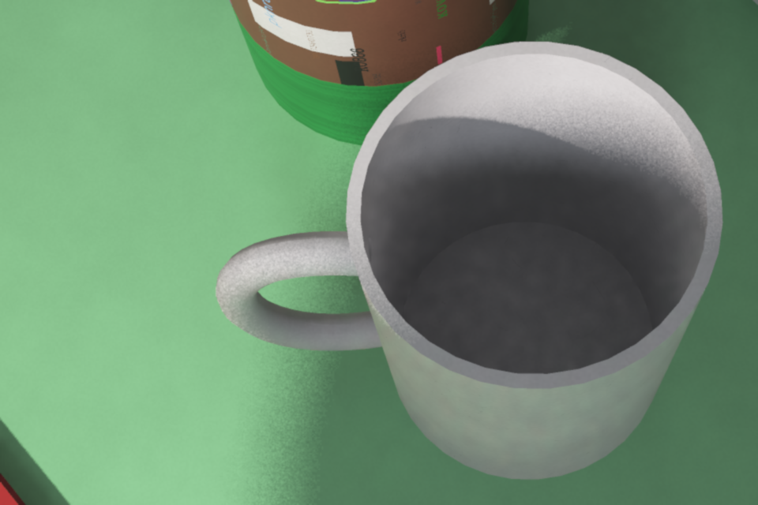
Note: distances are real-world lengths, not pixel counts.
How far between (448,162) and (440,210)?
26 mm

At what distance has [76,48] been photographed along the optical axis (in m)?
0.405

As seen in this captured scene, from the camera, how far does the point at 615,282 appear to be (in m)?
0.358

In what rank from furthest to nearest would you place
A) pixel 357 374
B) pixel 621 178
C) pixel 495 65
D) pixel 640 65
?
pixel 640 65 > pixel 357 374 > pixel 621 178 > pixel 495 65

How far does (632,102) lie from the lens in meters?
0.276

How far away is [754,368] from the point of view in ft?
1.149

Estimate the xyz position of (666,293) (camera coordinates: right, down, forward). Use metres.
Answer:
(0.073, 0.011, 0.323)

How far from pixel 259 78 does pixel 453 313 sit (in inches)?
3.90

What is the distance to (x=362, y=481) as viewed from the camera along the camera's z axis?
13.78 inches

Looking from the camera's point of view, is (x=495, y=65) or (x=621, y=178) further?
(x=621, y=178)

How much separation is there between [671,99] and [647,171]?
33mm

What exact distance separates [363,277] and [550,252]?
11.6 cm

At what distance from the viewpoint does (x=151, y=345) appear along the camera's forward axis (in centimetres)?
36.9

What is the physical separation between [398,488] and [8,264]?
13.6cm

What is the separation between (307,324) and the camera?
332 millimetres

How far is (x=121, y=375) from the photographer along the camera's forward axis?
1.204 feet

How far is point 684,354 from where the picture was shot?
1.160 feet

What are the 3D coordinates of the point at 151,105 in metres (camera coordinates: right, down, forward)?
(-0.071, -0.046, 0.396)

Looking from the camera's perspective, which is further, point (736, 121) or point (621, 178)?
point (736, 121)

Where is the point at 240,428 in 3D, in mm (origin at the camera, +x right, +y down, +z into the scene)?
(-39, 50, 358)

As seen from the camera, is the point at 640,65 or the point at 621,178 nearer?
the point at 621,178

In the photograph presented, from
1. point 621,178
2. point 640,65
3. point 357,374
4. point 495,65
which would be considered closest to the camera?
point 495,65
